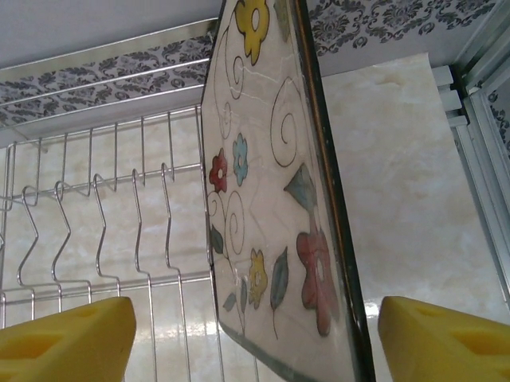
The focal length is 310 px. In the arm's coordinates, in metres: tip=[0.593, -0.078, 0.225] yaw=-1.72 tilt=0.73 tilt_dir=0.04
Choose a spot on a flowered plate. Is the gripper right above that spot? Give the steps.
Flowered plate: at (289, 302)
Going straight down, the gripper lands at: (275, 300)
Error right in the image ≈ 0.007 m
Error up in the image ≈ 0.000 m
Image right, in the arm's axes = (cos(yaw), sin(yaw)) = (cos(-1.72), sin(-1.72)) = (-0.149, -0.989)
Image up, in the arm's axes = (-sin(yaw), cos(yaw)) = (0.989, -0.149)
Move = error right · image right + error up · image up = 0.007 · (-0.149, -0.989) + 0.000 · (0.989, -0.149) = (-0.001, -0.007) m
Goal = tip + move = (0.593, -0.078) + (-0.001, -0.007) = (0.592, -0.085) m
Length of the move = √((-0.001)² + (-0.007)²) = 0.007 m
Lined up (within 0.02 m)? 0.007 < 0.02, so yes
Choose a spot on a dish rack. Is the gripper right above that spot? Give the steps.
Dish rack: at (105, 219)
Going straight down, the gripper lands at: (275, 300)
Error right in the image ≈ -0.198 m
Error up in the image ≈ 0.072 m
Image right, in the arm's axes = (cos(yaw), sin(yaw)) = (cos(-1.72), sin(-1.72)) = (-0.149, -0.989)
Image up, in the arm's axes = (-sin(yaw), cos(yaw)) = (0.989, -0.149)
Move = error right · image right + error up · image up = -0.198 · (-0.149, -0.989) + 0.072 · (0.989, -0.149) = (0.101, 0.185) m
Goal = tip + move = (0.593, -0.078) + (0.101, 0.185) = (0.694, 0.107) m
Length of the move = √(0.101² + 0.185²) = 0.211 m
Lined up (within 0.02 m)? 0.211 ≥ 0.02, so no
